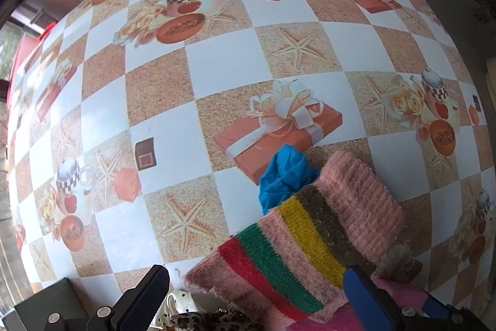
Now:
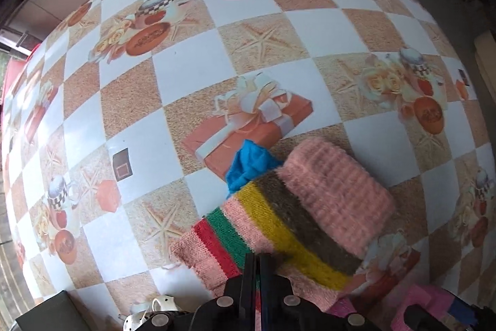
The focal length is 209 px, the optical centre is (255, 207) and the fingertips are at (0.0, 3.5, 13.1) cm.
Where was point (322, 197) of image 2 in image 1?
[354, 212]
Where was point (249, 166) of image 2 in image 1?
[287, 170]
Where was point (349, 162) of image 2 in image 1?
[374, 180]
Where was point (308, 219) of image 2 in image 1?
[342, 234]
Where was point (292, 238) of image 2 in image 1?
[327, 252]
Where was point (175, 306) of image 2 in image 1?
[193, 303]
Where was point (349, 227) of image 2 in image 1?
[372, 239]
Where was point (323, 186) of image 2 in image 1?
[356, 203]
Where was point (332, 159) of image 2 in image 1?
[361, 177]
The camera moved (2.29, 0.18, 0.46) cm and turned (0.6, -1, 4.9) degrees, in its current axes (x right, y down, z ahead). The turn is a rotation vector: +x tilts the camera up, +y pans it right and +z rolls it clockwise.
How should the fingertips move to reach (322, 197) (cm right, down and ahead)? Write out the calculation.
Match in image 1: (354, 212)
Lens distortion: too large to triangulate
Depth ≈ 11.7 cm
Right of the camera ≈ 3.9 cm
Down from the camera ≈ -0.6 cm
From the fingertips = (right, down, depth) - fingertips = (3.9, -0.6, 11.7) - (0.0, 3.5, 13.1) = (3.9, -4.1, -1.4) cm
Between the fingers? no
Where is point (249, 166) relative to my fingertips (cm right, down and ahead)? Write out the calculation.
Match in image 1: (287, 170)
Lens distortion: small
With the camera's turn undone = (287, 170) rotated by (-0.6, 1, -4.9) degrees = (287, 169)
Disparity in x = 287 - 249 = 38 px
Pixels from centre = 287 - 255 = 32 px
Depth = (focal length · move right - pixels from centre · move ahead) / disparity = (209 · 2.29 - 32 · 0.46) / 38 = (478.61 - 14.72) / 38 = 463.89 / 38 = 12.2 cm
Right of the camera = (x - centre x) · depth / focal length = (249 - 255) · 12.2 / 209 = -0.4 cm
Down from the camera = (y - centre y) · depth / focal length = (166 - 207) · 12.2 / 209 = -2.4 cm
From the fingertips = (right, down, depth) - fingertips = (-0.4, -2.4, 12.2) - (0.0, 3.5, 13.1) = (-0.4, -5.9, -0.9) cm
Between the fingers? no
